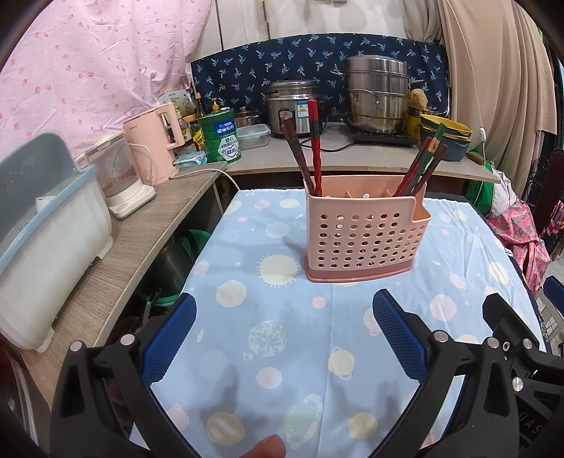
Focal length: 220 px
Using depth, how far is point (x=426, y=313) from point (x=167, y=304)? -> Roughly 60.9 centimeters
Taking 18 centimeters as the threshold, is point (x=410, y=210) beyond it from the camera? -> Yep
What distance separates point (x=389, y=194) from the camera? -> Roughly 29.0 centimeters
